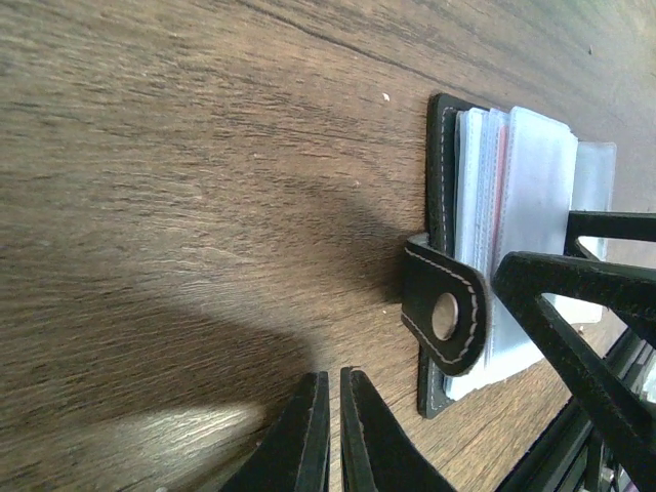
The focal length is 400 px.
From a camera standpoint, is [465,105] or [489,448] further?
[489,448]

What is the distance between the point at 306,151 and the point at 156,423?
6.1cm

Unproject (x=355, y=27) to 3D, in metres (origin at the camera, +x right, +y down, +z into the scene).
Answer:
(0.005, -0.053, 0.095)

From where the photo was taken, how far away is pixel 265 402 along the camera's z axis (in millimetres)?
88

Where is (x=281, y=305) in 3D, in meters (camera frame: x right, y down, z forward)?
(-0.011, 0.012, 0.088)

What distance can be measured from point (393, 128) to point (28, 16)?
8.0 cm

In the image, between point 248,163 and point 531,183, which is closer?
point 248,163

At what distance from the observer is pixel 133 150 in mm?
64

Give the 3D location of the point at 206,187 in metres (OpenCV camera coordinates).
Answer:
(-0.023, -0.011, 0.073)

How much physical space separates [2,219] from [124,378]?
0.030 m

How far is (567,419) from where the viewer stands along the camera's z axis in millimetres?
293

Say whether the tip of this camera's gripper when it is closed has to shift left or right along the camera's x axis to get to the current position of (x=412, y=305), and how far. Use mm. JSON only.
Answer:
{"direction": "right", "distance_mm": 22}

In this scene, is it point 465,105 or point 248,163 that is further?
point 465,105

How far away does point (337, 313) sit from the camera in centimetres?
10.1

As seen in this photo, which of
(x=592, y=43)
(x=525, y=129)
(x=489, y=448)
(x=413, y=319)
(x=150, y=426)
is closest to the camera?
(x=150, y=426)

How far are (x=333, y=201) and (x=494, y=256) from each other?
0.227 ft

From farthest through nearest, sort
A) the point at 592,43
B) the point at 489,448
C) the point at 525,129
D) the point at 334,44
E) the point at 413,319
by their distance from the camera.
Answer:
1. the point at 592,43
2. the point at 489,448
3. the point at 525,129
4. the point at 413,319
5. the point at 334,44

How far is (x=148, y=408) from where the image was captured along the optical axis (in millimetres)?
69

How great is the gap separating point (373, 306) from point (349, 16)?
0.239 ft

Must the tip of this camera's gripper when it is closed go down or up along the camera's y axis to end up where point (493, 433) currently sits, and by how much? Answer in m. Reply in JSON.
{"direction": "down", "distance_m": 0.050}

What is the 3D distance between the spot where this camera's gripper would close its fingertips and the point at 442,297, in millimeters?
36

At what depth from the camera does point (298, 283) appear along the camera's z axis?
0.299 feet

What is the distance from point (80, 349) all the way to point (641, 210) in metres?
0.492

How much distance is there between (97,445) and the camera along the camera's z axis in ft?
0.211

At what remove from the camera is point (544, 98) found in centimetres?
18.7

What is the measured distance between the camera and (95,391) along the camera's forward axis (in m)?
0.063

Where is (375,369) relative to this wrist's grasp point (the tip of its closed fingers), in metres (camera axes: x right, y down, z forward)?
(0.012, 0.000, 0.020)
